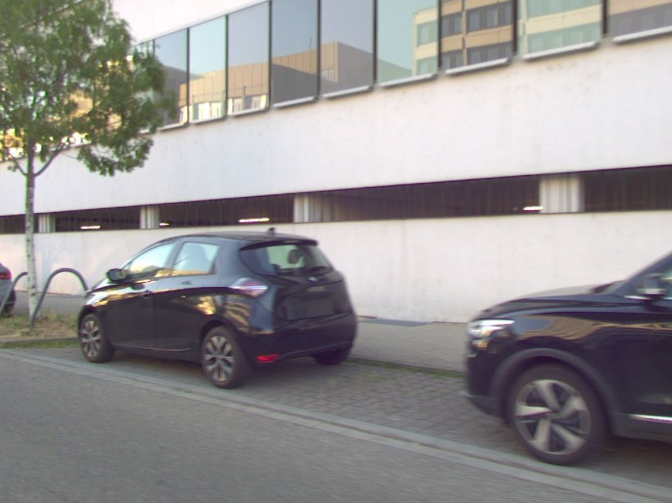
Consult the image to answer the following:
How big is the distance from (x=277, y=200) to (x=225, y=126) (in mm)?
1901

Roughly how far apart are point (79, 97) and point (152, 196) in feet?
12.9

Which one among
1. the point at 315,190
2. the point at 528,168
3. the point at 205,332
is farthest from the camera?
the point at 315,190

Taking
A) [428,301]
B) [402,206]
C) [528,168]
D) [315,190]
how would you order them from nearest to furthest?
[528,168] → [428,301] → [315,190] → [402,206]

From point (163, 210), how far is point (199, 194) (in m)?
3.14

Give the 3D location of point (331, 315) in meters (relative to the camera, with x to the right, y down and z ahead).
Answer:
(-0.04, 0.64, 6.95)

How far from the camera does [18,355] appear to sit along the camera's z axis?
371 inches

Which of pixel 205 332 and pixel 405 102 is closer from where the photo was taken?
pixel 205 332

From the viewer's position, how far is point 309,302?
6787 mm

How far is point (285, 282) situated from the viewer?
6.71 m

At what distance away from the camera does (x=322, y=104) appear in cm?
1274

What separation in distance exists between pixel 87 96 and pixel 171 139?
516cm

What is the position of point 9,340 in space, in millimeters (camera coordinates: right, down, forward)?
(-4748, 1265, 10197)

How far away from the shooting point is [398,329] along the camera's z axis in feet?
33.3

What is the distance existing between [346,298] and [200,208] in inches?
421

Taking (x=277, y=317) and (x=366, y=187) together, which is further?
(x=366, y=187)

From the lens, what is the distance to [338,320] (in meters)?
6.91

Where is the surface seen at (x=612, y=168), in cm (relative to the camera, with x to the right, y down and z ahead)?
(386, -112, 901)

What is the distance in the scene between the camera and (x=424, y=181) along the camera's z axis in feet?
36.5

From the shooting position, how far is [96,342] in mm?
8342

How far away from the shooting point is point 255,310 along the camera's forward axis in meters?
6.52

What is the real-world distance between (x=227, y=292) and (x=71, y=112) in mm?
6153

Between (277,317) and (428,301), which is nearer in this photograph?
(277,317)
